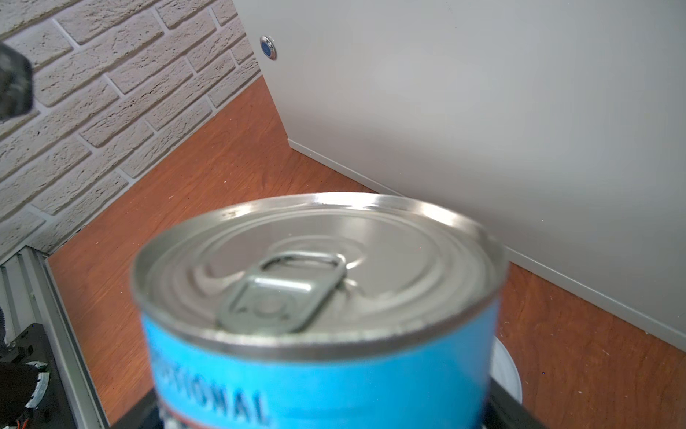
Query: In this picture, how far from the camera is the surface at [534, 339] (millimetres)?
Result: 251 millimetres
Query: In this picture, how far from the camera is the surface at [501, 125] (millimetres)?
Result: 192 millimetres
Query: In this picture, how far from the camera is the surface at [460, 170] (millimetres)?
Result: 247 millimetres
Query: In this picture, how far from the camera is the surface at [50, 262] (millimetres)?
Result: 416 millimetres
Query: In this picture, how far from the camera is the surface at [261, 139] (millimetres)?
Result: 492 millimetres
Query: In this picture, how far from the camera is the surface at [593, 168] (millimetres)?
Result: 176 millimetres
